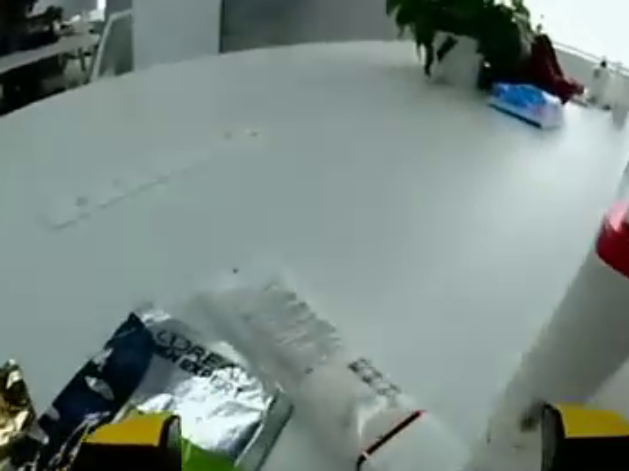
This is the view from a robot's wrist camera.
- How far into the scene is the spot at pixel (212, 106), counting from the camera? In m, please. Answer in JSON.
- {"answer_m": 0.566}
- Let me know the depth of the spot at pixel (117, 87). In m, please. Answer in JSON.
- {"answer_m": 0.705}
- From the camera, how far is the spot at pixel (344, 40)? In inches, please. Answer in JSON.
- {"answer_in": 102.2}
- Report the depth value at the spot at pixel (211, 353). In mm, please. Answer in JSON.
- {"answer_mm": 206}
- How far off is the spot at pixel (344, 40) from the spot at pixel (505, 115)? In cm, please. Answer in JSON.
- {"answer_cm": 231.3}
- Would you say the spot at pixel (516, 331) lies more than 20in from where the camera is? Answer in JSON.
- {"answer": false}
